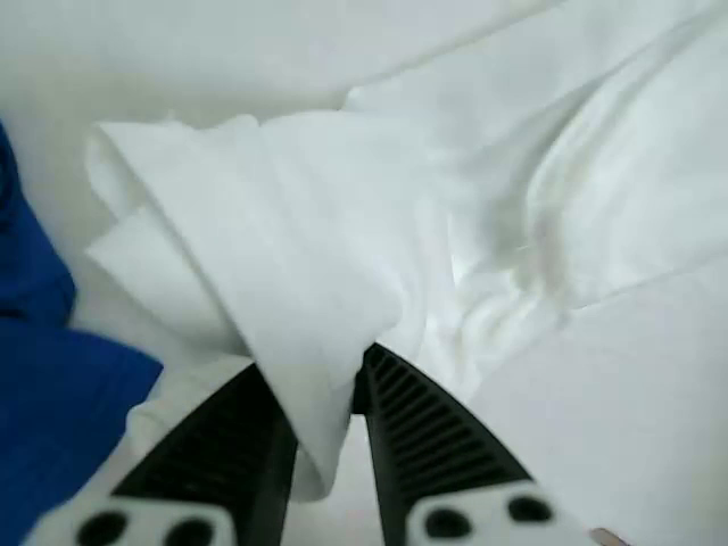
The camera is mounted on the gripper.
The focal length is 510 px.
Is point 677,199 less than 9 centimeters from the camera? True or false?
false
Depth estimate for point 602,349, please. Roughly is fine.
approx. 23 centimeters
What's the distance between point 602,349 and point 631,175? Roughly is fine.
approx. 8 centimeters
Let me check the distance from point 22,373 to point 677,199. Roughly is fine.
approx. 29 centimeters
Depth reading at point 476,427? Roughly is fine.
approx. 10 centimeters
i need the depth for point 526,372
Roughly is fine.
approx. 24 centimeters
